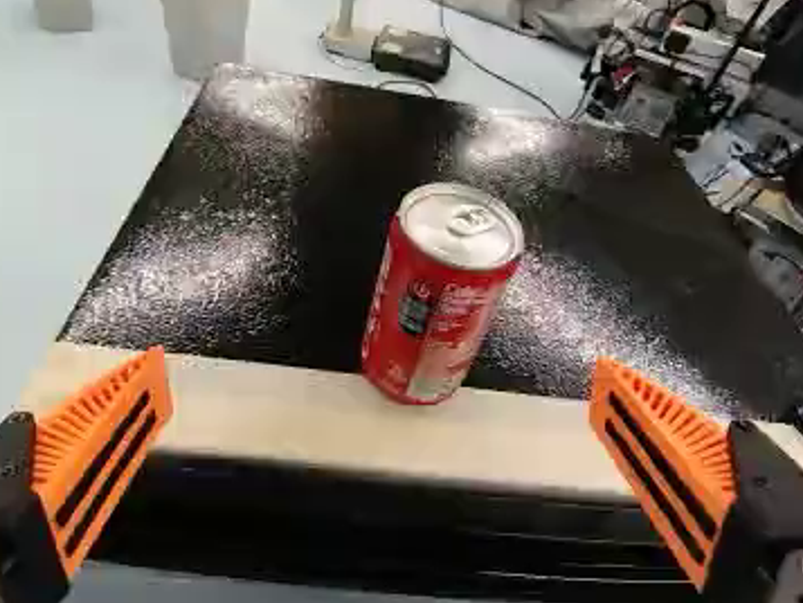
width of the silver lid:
54mm
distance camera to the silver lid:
237mm
